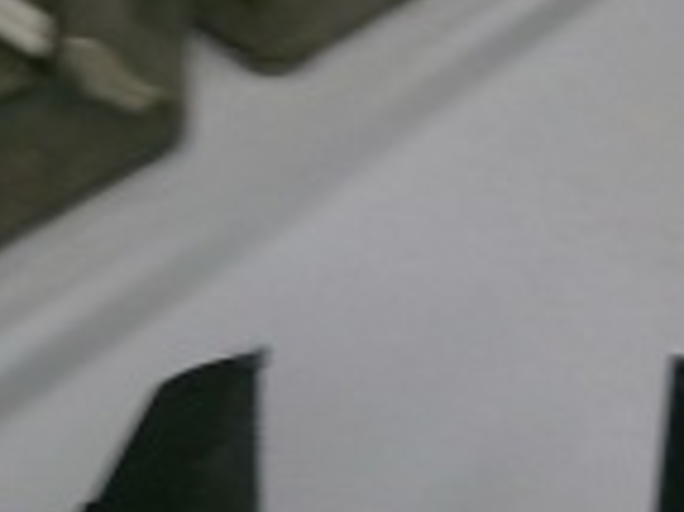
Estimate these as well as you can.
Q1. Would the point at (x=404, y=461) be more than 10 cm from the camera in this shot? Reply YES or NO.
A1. YES

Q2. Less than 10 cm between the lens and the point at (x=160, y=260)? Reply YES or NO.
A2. NO

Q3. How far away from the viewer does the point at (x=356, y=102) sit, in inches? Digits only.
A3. 9

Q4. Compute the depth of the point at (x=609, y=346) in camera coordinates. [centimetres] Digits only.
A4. 20

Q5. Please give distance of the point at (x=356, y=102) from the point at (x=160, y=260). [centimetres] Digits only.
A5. 6

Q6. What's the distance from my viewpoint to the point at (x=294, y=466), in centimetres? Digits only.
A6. 17

